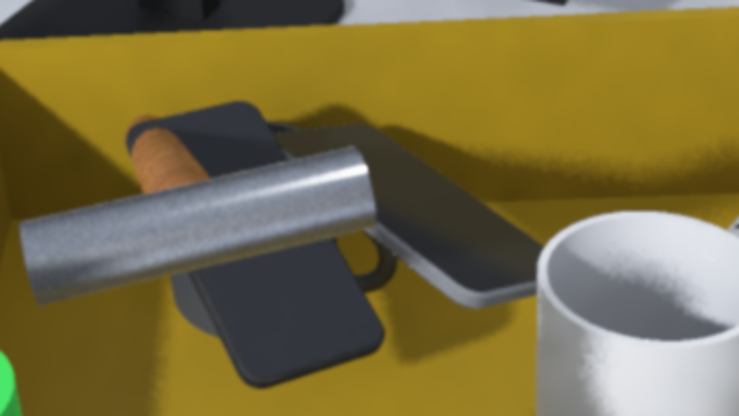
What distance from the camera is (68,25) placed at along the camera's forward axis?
962 millimetres

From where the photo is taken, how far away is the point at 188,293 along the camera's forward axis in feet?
2.342

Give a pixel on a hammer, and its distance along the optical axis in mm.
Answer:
(194,219), 426 mm

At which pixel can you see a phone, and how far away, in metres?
[433,219], 0.658 metres

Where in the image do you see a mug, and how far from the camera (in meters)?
[649, 398], 0.495 meters

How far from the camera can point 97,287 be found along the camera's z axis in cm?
42.7

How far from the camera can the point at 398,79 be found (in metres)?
0.753
